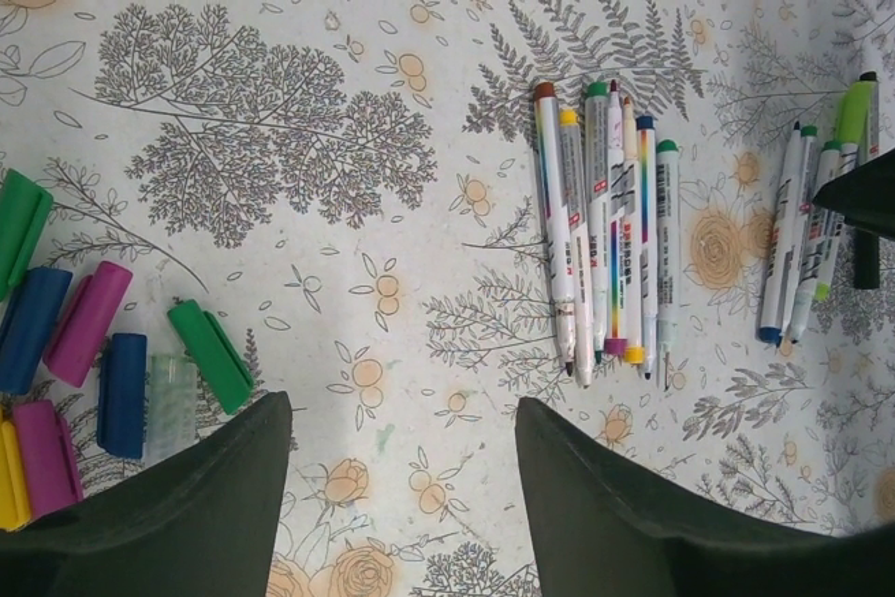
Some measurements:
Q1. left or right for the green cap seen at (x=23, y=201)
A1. Looks like left.

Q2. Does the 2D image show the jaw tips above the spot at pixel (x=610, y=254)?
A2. No.

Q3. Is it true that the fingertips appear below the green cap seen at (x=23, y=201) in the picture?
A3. Yes.

